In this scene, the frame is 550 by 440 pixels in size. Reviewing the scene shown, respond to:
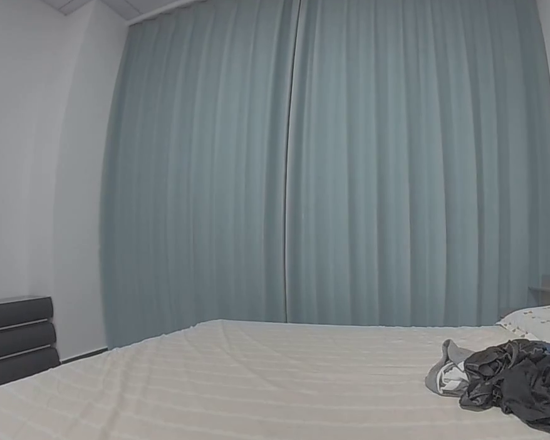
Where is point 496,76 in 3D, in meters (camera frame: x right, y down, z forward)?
(1.324, -1.005, 1.735)

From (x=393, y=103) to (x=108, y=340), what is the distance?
9.308 feet

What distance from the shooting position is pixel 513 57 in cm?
170.3

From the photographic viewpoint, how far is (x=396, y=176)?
6.202 feet

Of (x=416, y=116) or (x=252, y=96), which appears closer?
(x=416, y=116)

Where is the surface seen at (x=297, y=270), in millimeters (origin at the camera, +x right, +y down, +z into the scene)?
(134, 314, 2057)

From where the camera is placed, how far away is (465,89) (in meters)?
1.798

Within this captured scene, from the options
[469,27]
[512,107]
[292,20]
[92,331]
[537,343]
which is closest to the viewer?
[537,343]

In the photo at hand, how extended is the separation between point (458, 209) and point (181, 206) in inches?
73.79

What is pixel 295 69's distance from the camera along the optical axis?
2.239m

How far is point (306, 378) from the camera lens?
83.1 centimetres

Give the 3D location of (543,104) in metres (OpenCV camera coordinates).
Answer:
(1.604, -0.839, 1.593)

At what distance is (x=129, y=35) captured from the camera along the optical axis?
117.17 inches

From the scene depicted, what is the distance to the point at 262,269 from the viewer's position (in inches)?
84.41

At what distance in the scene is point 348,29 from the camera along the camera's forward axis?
7.040 feet

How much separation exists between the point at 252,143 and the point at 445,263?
4.853 feet

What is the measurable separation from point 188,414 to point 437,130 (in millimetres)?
1933

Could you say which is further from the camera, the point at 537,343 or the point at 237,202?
the point at 237,202

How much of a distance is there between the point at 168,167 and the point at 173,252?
24.96 inches

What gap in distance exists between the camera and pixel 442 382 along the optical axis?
2.064 feet

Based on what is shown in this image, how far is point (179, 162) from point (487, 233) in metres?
2.170

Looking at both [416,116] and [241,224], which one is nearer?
[416,116]

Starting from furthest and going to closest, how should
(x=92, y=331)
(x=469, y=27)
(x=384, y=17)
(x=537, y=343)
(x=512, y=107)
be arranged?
(x=92, y=331) > (x=384, y=17) > (x=469, y=27) > (x=512, y=107) > (x=537, y=343)
